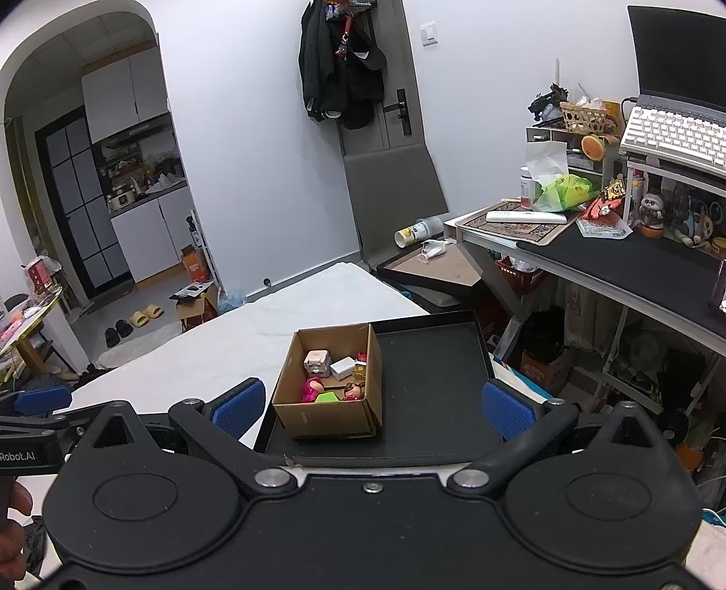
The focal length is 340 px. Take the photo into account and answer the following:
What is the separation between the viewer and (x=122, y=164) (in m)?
2.385

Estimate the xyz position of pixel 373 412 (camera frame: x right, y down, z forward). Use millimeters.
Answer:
(1, 171, 498)

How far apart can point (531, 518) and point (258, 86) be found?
196.9 cm

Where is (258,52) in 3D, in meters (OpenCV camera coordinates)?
(-0.613, -1.335, 1.384)

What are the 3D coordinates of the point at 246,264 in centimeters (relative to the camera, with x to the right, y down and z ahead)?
(-73.4, -21.0, 186.8)

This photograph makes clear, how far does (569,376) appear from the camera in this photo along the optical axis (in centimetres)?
103.6

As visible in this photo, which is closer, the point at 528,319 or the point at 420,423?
the point at 420,423

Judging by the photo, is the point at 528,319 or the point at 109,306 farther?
the point at 109,306

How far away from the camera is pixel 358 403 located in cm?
47.3

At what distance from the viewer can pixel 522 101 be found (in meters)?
0.805

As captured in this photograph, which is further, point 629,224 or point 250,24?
point 250,24

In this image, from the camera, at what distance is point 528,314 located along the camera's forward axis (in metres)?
0.951

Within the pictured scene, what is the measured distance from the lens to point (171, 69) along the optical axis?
1199mm

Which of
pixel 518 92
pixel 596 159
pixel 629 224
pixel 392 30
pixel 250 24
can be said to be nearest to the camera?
pixel 629 224

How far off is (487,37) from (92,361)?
2708mm

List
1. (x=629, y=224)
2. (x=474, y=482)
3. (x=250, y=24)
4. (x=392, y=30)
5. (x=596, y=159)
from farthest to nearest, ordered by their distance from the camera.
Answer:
(x=250, y=24) > (x=392, y=30) > (x=596, y=159) > (x=629, y=224) > (x=474, y=482)

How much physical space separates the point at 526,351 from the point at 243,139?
65.72 inches

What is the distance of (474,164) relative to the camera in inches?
43.39

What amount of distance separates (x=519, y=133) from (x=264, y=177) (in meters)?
1.364

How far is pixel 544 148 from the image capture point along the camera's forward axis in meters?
0.616

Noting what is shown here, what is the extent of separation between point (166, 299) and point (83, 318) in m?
1.185

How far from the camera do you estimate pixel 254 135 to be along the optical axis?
1.598m

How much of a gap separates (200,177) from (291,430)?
155.1 cm
